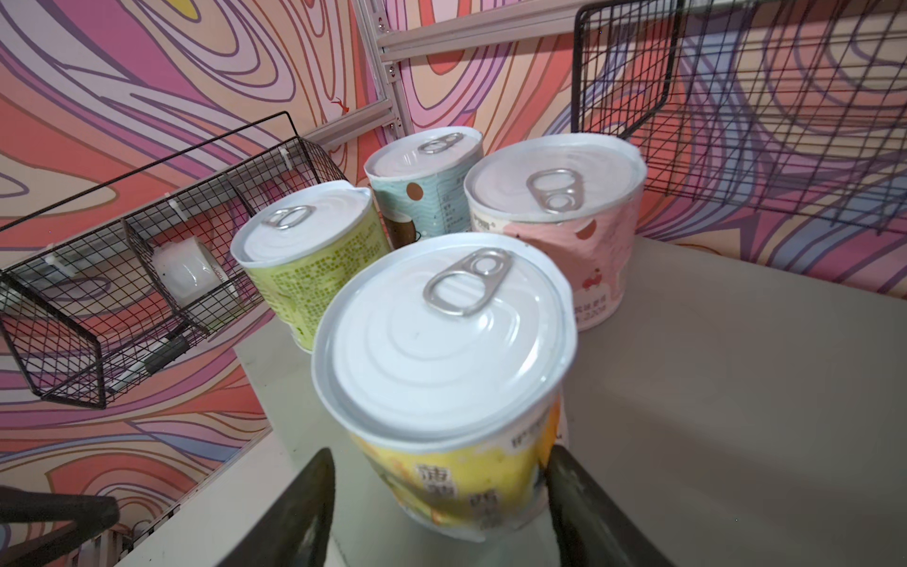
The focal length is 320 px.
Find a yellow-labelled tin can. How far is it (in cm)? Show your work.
Location: (313, 239)
Edge pixels: (263, 297), (377, 214)
Span in the image = sqrt((377 - 263)**2 + (297 - 214)**2) = 141 px
True span ~ 6.9 cm
Distance = focal length * true span / span in the image = 320 * 6.9 / 141 = 15.7 cm
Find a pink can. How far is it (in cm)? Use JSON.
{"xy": [555, 190], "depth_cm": 13.1}
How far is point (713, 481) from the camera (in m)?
0.099
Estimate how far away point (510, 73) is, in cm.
41.7
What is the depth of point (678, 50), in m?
0.288
